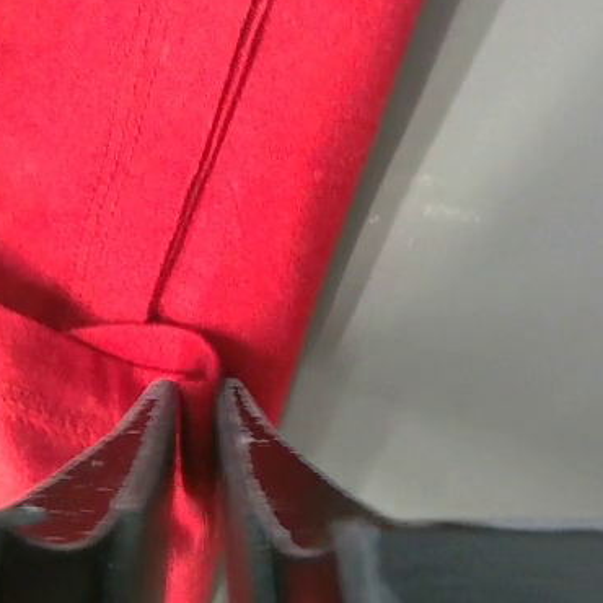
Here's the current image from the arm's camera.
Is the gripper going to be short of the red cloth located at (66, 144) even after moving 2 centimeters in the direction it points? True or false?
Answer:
True
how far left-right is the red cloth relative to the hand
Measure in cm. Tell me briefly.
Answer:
It's 3.2 centimeters left.
